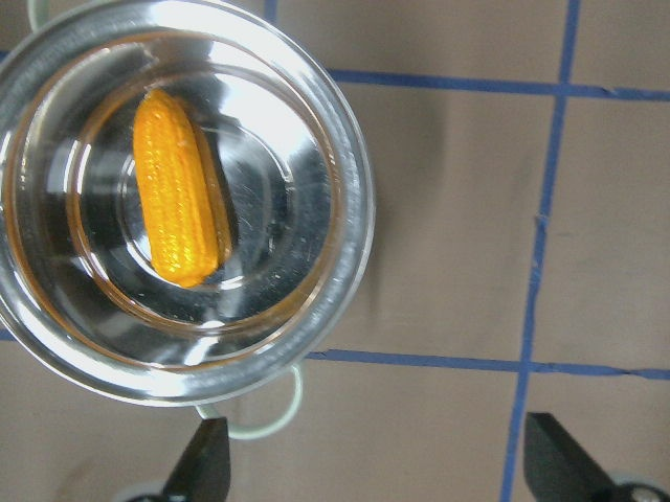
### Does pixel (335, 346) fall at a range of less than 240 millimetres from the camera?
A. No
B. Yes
A

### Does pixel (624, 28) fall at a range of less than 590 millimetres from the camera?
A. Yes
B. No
A

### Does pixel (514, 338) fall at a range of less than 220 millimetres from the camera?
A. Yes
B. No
B

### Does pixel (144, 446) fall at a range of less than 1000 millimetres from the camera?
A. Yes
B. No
A

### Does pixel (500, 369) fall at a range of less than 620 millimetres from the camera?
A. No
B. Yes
B

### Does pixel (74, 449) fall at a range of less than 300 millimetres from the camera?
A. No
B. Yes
A

